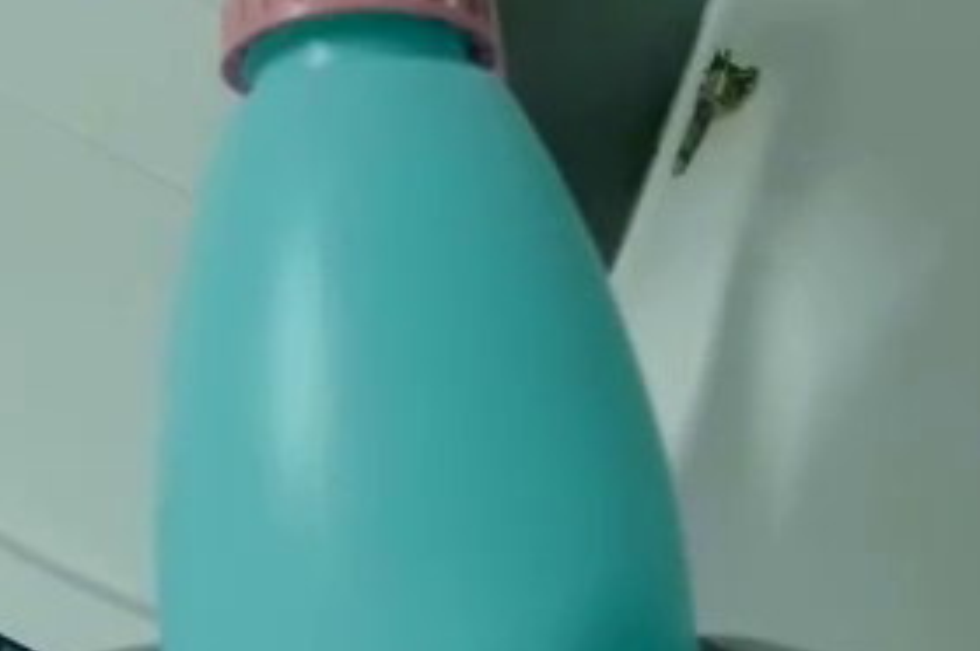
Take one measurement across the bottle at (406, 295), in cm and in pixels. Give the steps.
Actual size ≈ 6.1 cm
Edge pixels: (172, 326), (599, 271)
Size in the image = √((599 - 172)² + (326 - 271)²) = 431 px
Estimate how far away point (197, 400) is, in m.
0.066
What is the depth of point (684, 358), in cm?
34.8
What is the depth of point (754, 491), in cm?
25.2
